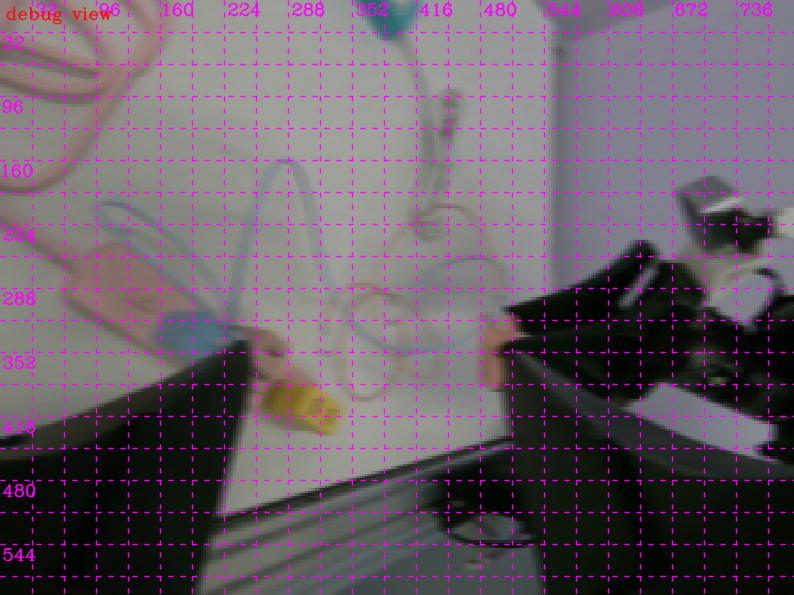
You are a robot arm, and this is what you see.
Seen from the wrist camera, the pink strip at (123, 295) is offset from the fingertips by 16.2 centimeters to the left.
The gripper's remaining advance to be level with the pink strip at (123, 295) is 10.7 centimeters.
